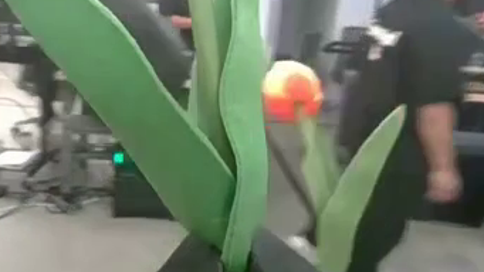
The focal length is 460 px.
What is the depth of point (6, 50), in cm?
278.1
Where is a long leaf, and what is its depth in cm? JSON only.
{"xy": [105, 67], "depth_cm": 8.9}
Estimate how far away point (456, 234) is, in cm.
290.8
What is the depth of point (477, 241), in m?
2.84
